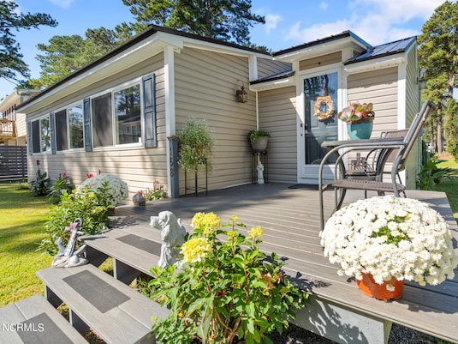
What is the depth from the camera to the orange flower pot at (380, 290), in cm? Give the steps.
Edges: (355, 282), (403, 290)
Real size across the line of sight ≈ 21.5 cm
Size in the image = √((403 - 355)² + (290 - 282)²) = 49 px
Focal length ≈ 250 px
Depth = focal length × real size / size in the image = 250 × 21.5 / 49 = 109.7 cm
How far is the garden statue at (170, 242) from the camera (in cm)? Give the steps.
Edges: (164, 210), (175, 264)
Real size across the line of sight ≈ 36.2 cm
Size in the image = √((175 - 164)² + (264 - 210)²) = 55 px
Depth = focal length × real size / size in the image = 250 × 36.2 / 55 = 164.5 cm
